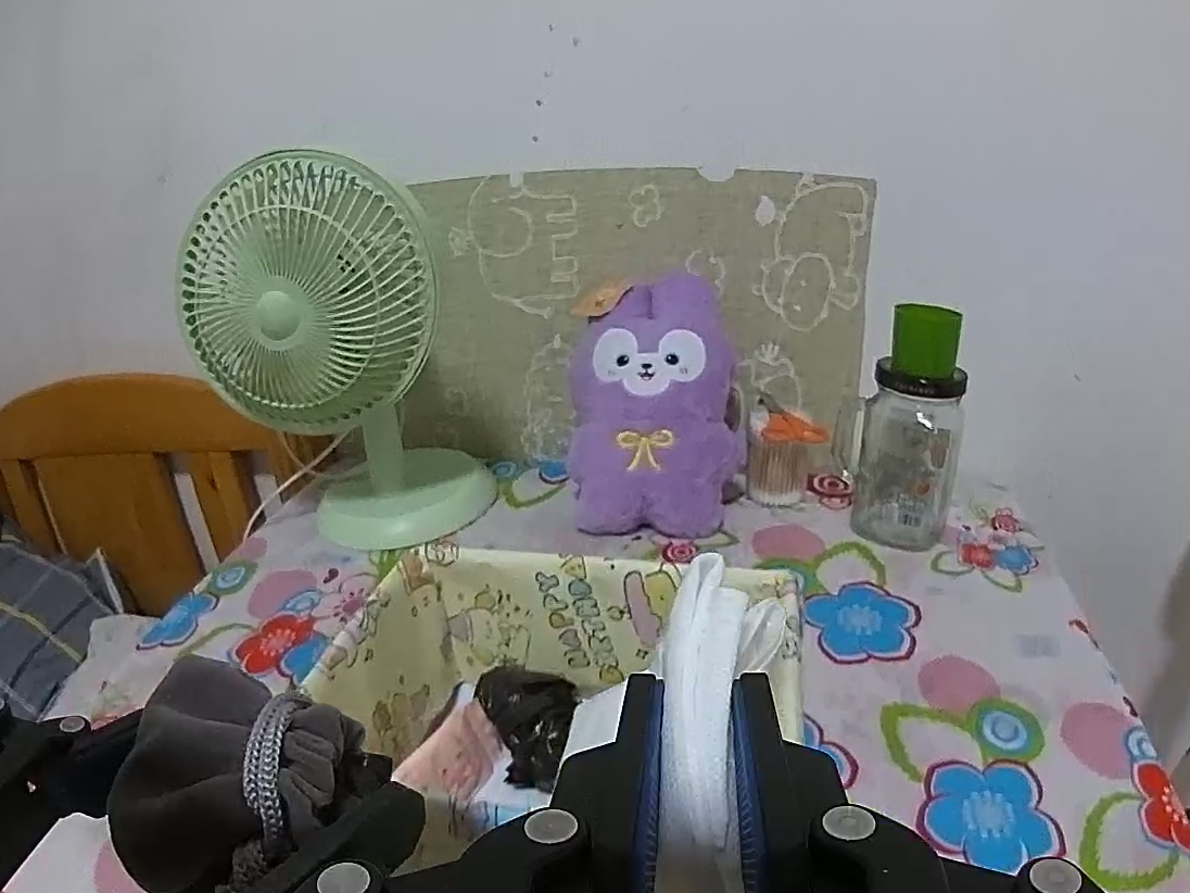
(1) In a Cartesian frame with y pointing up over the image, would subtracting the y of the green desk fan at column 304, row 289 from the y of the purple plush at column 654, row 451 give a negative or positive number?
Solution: negative
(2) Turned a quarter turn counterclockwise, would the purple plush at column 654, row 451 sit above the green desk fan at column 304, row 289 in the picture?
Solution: yes
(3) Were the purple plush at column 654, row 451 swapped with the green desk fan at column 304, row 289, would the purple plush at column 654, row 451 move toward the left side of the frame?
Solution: yes
